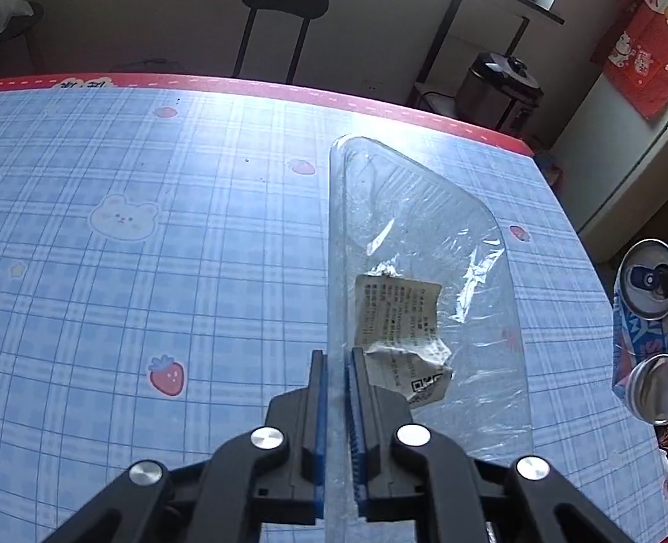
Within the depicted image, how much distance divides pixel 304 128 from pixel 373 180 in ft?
0.986

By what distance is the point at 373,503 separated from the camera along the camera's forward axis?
0.066 metres

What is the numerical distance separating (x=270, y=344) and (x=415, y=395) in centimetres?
16.3

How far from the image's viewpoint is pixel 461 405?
0.472ft

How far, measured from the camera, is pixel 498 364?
161mm

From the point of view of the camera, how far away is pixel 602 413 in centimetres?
30.9

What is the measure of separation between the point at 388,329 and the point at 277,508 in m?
0.082

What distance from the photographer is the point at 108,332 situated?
0.244 meters

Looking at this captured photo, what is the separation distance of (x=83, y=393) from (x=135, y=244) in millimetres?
131

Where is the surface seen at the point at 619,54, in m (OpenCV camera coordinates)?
(1.239, -0.933, 1.130)

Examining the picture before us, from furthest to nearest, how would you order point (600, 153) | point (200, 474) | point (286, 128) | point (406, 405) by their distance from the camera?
point (600, 153), point (286, 128), point (406, 405), point (200, 474)

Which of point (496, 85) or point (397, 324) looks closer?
point (397, 324)

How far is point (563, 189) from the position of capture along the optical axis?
1.593 m

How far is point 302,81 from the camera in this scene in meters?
1.300

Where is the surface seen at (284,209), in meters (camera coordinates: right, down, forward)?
(-0.047, -0.058, 0.357)

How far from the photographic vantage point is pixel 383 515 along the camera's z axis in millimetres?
67

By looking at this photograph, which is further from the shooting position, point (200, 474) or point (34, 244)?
point (34, 244)

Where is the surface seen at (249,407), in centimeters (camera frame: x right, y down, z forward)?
(-5.7, 9.1, 24.5)

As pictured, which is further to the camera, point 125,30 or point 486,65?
point 486,65

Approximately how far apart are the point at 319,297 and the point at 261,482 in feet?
0.796

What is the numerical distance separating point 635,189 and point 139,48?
1.970 meters

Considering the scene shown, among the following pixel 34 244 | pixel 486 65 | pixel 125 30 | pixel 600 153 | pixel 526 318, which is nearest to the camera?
pixel 34 244

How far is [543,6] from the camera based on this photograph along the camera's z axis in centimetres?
117.0
